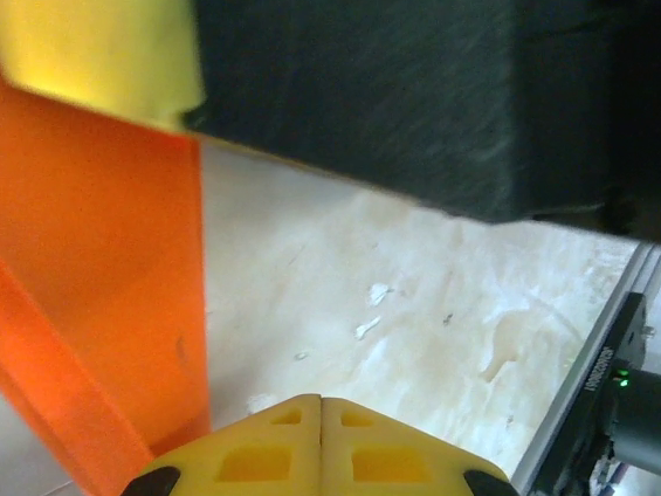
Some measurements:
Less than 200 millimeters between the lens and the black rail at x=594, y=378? No
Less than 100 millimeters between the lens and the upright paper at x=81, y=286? Yes
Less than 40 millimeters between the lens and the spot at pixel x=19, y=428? No
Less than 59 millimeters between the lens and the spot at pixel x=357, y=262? No
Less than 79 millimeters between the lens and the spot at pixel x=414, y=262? No
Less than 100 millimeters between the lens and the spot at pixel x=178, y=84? Yes
